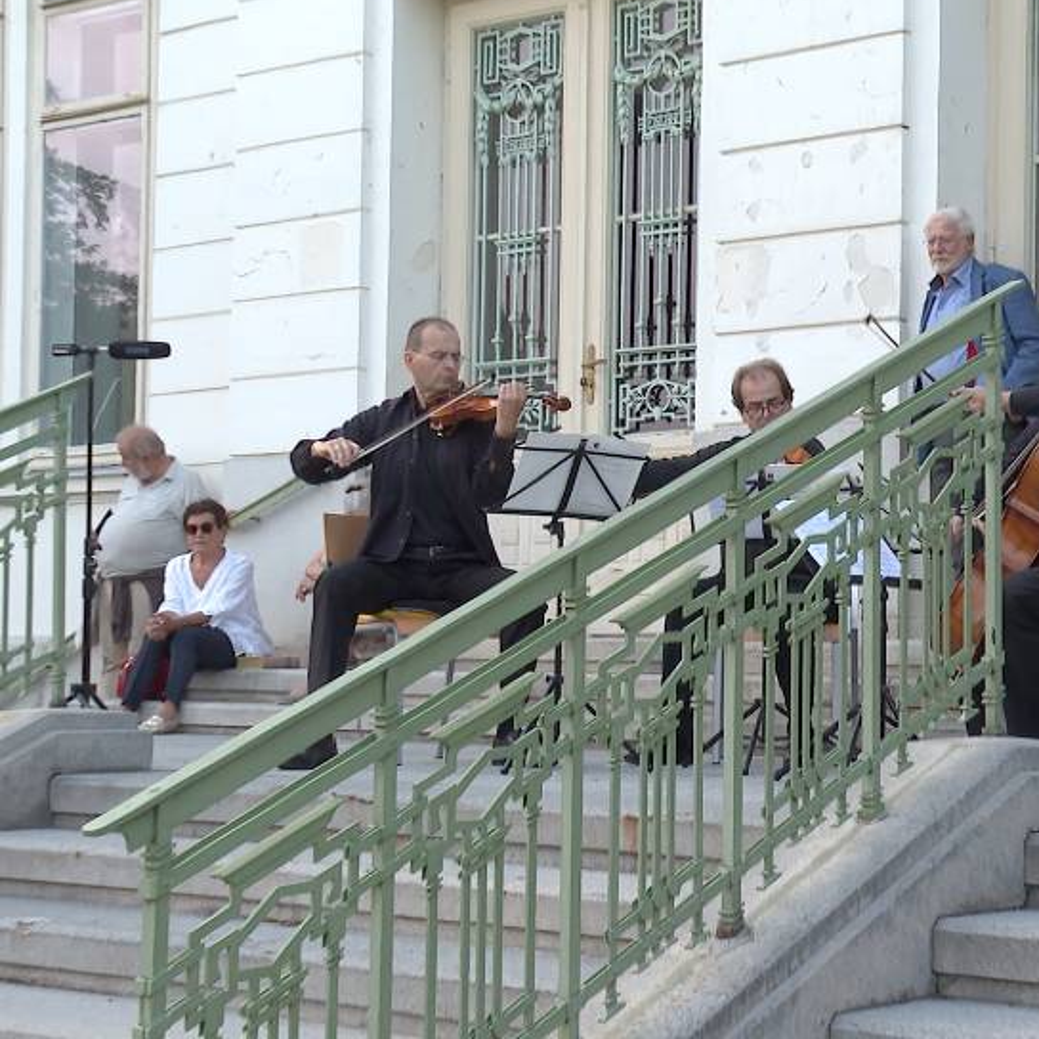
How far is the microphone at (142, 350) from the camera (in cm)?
799.6
